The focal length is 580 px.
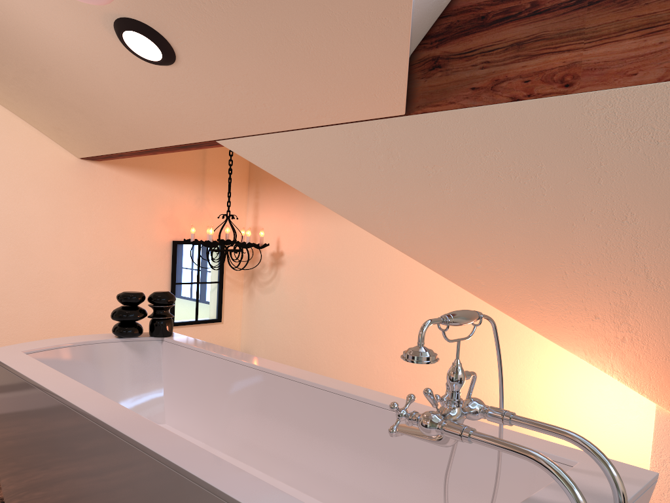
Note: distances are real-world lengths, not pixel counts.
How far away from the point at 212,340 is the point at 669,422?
329 cm

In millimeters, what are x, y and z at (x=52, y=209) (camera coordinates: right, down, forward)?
(-1756, -407, 3606)

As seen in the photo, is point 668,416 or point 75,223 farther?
point 75,223

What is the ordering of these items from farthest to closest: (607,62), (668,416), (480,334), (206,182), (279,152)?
(206,182)
(480,334)
(279,152)
(668,416)
(607,62)

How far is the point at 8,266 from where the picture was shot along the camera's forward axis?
11.3ft

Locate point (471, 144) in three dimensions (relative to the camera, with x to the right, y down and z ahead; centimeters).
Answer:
(43, -41, 182)

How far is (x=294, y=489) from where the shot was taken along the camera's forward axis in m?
1.98

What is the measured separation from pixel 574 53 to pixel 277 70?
948 millimetres

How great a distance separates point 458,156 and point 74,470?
149 centimetres

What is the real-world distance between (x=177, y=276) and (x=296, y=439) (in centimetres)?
254

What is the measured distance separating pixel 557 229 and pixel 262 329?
3078 mm

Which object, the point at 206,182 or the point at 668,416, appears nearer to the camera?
the point at 668,416

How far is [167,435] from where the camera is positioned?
4.59 feet

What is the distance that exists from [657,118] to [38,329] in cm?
351

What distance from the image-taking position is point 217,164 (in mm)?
4444

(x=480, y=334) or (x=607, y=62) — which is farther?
(x=480, y=334)

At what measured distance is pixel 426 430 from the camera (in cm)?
112

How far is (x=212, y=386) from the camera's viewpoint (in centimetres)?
235

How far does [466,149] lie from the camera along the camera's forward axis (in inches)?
72.6

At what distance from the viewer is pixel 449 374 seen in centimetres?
118

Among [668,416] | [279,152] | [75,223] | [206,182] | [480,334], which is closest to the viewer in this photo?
[668,416]

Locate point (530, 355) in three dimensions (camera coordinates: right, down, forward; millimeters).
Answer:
(1024, 421, 3031)

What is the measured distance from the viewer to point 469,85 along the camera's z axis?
5.74 ft
